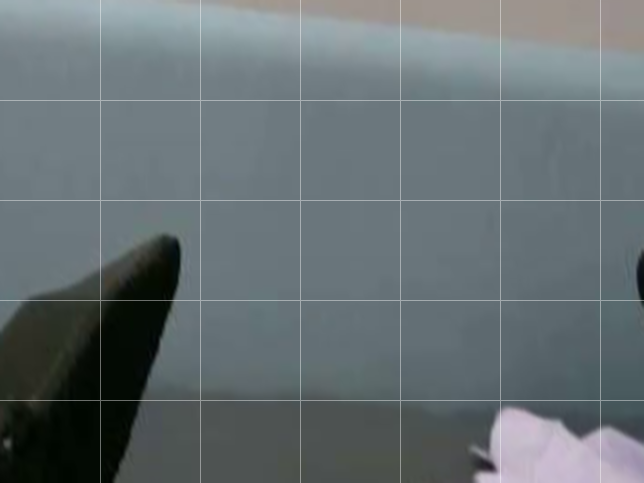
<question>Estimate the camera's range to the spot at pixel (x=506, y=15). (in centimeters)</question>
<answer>around 69.8 cm</answer>
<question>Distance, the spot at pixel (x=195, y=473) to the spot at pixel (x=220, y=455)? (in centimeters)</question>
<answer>around 3.0 cm</answer>
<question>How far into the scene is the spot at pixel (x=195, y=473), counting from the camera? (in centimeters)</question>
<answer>around 60.5 cm</answer>
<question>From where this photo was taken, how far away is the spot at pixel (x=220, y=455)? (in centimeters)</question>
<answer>around 62.3 cm</answer>
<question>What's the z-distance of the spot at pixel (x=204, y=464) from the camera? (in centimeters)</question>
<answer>around 61.5 cm</answer>
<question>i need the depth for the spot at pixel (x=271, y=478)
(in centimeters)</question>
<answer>around 59.5 cm</answer>
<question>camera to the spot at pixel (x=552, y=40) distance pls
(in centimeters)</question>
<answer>around 70.7 cm</answer>
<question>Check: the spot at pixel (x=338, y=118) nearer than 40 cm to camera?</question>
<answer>no</answer>
